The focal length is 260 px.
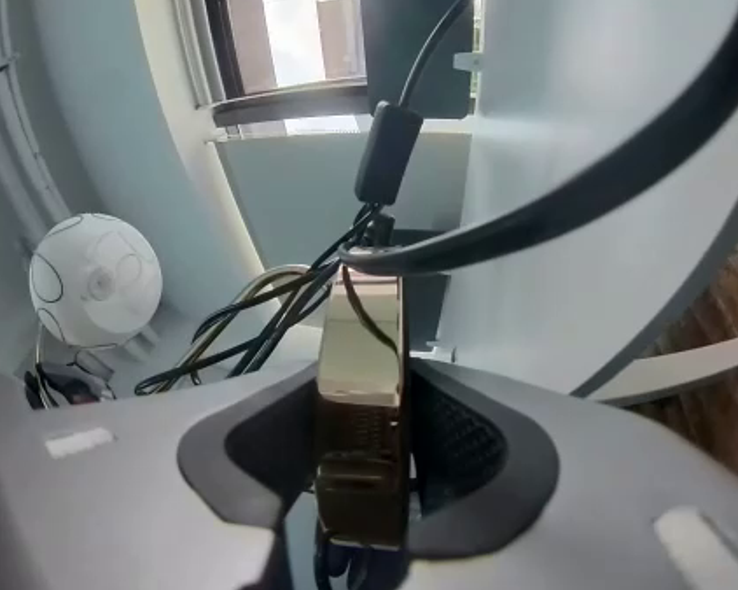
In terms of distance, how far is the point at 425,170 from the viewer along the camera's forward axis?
710mm

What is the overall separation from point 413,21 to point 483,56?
143 millimetres

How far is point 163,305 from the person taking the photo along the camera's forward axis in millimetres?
1567

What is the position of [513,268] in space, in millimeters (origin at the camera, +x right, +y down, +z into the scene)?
(155, -23, 262)

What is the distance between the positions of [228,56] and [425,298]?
1.146 m

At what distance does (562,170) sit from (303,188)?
2.736ft

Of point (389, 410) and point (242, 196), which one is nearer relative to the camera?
point (389, 410)

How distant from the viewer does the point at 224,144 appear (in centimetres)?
76.8

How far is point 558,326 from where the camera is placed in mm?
164

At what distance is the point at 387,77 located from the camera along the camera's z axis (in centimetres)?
39.1

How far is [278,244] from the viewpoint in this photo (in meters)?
1.068

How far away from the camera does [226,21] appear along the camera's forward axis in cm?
56.6

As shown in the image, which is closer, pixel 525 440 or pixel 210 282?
pixel 525 440

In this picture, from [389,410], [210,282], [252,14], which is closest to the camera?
[389,410]

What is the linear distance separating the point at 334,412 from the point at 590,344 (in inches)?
5.50

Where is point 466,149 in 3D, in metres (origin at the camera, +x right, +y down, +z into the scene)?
(0.276, -0.399, 0.634)

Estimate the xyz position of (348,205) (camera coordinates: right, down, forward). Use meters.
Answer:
(-0.071, -0.301, 0.859)

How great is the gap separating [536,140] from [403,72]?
1.170ft

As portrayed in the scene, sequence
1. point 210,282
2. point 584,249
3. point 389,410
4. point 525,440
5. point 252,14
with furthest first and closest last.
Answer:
point 210,282 → point 252,14 → point 584,249 → point 389,410 → point 525,440

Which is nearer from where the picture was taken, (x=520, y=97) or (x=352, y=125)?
(x=520, y=97)

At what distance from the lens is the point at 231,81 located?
72.6 centimetres

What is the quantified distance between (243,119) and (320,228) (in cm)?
50.0

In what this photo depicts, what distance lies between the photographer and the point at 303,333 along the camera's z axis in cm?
159.2
